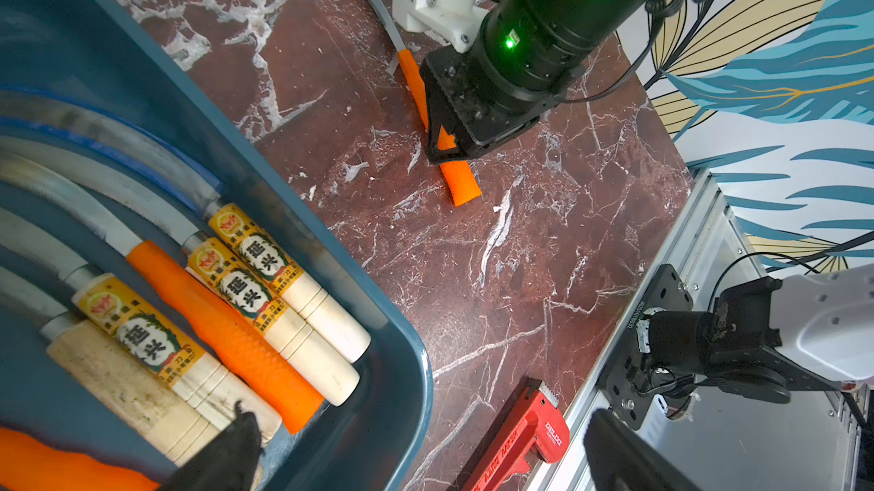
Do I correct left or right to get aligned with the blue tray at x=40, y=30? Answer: left
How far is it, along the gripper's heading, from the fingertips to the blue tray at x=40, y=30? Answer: approx. 16.2 centimeters
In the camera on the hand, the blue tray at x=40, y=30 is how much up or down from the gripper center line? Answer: up: 10.2 centimeters
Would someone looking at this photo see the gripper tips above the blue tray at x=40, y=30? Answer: no
